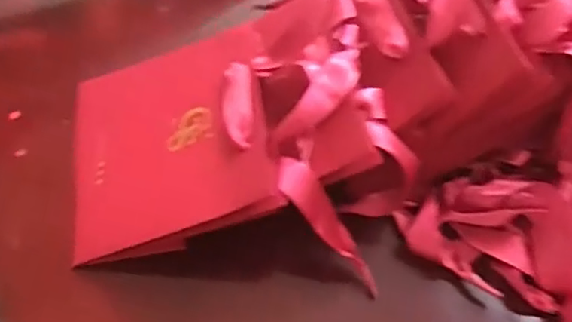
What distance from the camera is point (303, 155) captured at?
35.5 cm

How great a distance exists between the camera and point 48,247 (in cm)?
37.2

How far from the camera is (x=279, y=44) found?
0.390 meters

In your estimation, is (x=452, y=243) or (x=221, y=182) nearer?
(x=221, y=182)

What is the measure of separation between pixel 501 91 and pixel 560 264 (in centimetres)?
11.3

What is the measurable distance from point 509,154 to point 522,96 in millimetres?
64

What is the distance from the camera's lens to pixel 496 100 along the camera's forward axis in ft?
1.177

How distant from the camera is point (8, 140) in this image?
0.412 metres

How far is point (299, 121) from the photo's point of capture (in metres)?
0.349

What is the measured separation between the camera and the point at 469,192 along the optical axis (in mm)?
383

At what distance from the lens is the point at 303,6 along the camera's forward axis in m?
0.401

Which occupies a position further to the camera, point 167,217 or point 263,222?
point 263,222

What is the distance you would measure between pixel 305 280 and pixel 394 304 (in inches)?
2.32

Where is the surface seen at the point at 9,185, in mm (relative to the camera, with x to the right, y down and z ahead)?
(-185, 17, 396)

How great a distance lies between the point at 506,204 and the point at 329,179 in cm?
11.6

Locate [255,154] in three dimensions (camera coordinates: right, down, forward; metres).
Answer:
(-0.018, -0.003, 0.345)

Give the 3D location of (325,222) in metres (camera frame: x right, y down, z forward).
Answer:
(0.024, 0.037, 0.359)

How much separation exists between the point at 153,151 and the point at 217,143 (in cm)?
4.9

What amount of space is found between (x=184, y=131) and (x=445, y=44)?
170 mm

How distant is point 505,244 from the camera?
0.384 metres

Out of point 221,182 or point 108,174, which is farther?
point 108,174
